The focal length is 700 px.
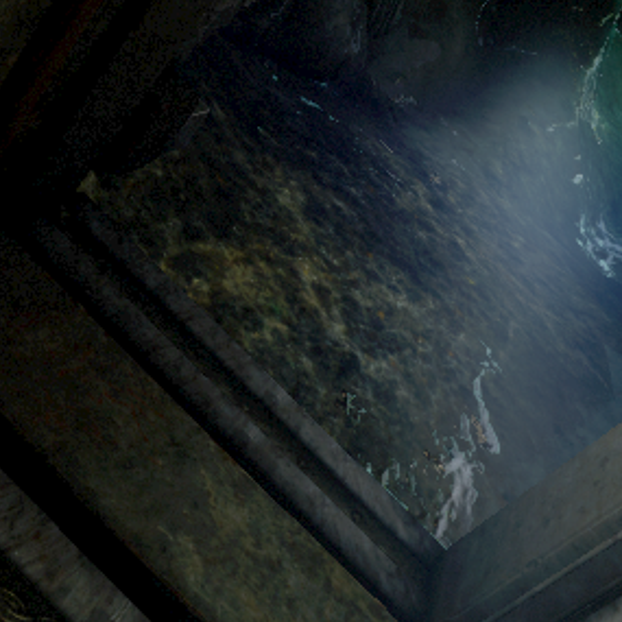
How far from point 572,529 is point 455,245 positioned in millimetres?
4238

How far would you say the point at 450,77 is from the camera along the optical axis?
11.2m

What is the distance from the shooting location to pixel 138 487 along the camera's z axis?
2652 millimetres

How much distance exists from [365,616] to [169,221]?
6.99 ft

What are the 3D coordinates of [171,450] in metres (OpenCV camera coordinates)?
(-0.52, 0.50, 2.84)

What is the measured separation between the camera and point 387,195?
647 centimetres

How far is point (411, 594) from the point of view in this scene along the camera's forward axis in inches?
127

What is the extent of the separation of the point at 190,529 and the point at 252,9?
4.88 meters

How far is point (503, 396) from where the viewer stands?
5.10m

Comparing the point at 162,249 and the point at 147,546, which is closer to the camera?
the point at 147,546

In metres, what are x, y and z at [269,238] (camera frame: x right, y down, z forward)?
(-0.26, -0.48, 4.45)

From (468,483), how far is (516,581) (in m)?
1.29

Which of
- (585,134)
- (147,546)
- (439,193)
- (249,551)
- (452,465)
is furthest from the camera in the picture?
(585,134)

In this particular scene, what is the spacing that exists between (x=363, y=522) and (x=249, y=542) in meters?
0.72

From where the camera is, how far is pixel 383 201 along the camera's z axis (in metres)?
6.26

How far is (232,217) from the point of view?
4307mm

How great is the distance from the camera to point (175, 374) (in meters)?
3.11

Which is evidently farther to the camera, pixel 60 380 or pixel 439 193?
pixel 439 193

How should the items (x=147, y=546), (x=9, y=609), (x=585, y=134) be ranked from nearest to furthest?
(x=9, y=609)
(x=147, y=546)
(x=585, y=134)

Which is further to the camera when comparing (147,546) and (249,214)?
(249,214)

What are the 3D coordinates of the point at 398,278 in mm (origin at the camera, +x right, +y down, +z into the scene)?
(668, -274, 5272)

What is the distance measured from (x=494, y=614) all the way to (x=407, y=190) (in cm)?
472

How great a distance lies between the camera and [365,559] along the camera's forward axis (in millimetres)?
3168
